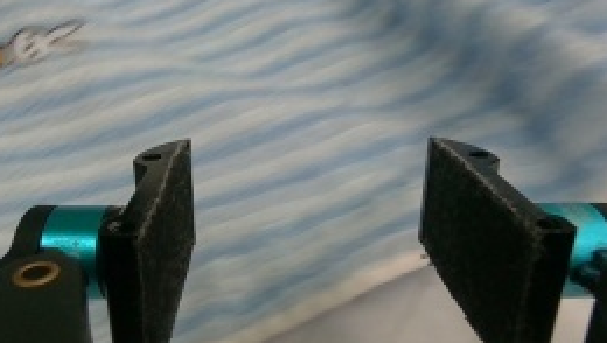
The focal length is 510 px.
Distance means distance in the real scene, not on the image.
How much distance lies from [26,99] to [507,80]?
187 mm

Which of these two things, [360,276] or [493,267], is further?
[360,276]

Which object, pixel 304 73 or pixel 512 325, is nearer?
pixel 512 325

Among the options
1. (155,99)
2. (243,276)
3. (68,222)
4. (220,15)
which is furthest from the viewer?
(220,15)

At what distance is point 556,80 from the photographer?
0.188 meters

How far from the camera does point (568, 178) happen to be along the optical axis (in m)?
0.175

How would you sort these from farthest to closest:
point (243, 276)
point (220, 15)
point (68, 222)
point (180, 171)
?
point (220, 15)
point (243, 276)
point (180, 171)
point (68, 222)

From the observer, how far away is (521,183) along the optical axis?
6.87 inches

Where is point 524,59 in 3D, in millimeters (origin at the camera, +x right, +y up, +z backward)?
(80, 41, -193)

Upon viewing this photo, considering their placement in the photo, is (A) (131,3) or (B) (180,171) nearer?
(B) (180,171)

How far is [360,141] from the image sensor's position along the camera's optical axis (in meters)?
0.183

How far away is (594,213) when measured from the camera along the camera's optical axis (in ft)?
0.273

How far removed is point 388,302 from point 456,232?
62 millimetres

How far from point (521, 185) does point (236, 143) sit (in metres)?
0.097

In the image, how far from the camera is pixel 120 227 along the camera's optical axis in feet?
0.241

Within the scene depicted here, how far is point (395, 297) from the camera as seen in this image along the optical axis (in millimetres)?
150

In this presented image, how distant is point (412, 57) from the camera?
209 millimetres

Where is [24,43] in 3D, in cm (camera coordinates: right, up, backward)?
(-12.5, 5.8, -21.5)

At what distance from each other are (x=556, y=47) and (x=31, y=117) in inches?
7.80

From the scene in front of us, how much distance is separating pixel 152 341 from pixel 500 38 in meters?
0.173

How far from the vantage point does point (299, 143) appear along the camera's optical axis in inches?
7.19

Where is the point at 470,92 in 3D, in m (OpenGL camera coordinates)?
(0.062, 0.030, -0.198)

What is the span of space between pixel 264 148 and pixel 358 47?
0.064 meters
